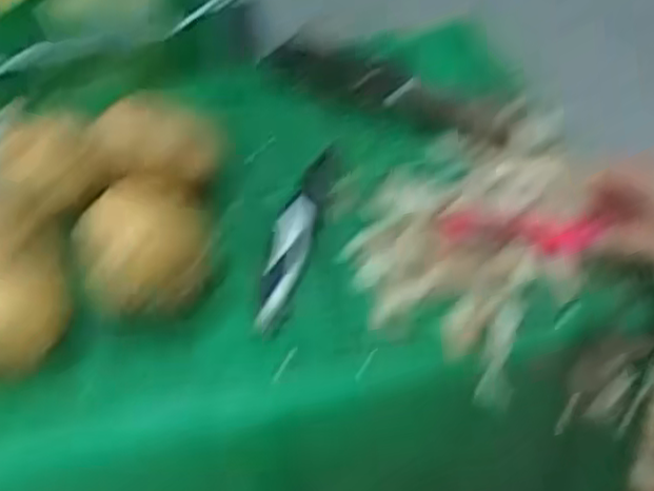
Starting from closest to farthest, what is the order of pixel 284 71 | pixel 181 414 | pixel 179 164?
pixel 181 414
pixel 179 164
pixel 284 71

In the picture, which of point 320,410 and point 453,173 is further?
point 453,173

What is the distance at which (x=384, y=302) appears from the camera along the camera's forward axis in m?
0.511

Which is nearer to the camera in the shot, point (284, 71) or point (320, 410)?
point (320, 410)

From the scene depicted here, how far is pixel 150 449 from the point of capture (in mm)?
475

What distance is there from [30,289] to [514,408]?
12.79 inches

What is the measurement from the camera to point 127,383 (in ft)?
1.556

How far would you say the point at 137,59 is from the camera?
69.5cm

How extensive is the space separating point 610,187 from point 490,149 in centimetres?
9.3

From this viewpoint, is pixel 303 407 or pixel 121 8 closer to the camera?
pixel 303 407

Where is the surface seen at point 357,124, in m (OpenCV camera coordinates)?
(0.024, -0.095, 0.610)

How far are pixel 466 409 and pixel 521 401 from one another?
37 millimetres

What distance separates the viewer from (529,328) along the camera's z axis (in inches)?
19.11

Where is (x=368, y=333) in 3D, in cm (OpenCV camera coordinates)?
(2.6, 5.6, 49.7)

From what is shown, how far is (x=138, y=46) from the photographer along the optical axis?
2.174 ft

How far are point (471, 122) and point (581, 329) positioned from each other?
178 mm

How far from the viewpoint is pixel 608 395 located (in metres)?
0.528

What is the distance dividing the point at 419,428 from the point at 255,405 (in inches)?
4.51

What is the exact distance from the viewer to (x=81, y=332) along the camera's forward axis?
0.491 metres

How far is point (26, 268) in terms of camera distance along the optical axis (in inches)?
19.11

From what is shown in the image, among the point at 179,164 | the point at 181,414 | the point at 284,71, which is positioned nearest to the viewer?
the point at 181,414

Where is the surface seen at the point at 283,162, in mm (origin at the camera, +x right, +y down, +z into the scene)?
(-35, -68, 633)
